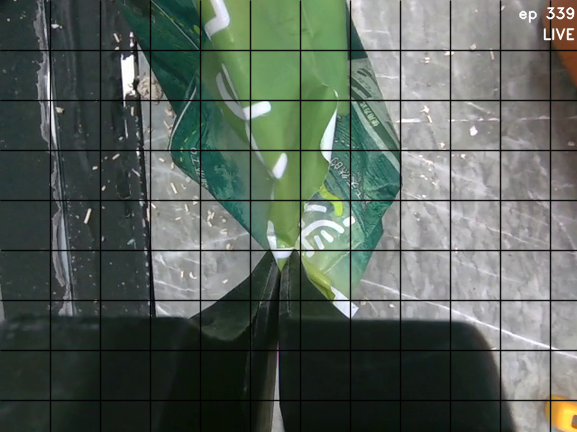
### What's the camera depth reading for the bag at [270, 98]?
Approximately 3.7 in.

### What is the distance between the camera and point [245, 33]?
Point [245, 33] sits about 3.5 in away.

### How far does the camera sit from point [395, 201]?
About 10.9 in from the camera.

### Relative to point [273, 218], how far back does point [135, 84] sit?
6.0 in farther.

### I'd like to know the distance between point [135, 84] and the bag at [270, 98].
Roughly 8.4 in.

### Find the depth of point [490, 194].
Its depth is about 11.0 in.

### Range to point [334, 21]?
About 5.8 in from the camera.

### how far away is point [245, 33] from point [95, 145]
Best guess: 8.9 in.

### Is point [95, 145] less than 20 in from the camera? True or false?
true

